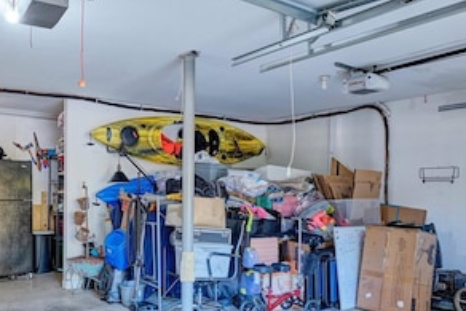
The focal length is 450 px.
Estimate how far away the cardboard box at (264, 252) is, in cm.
495.3
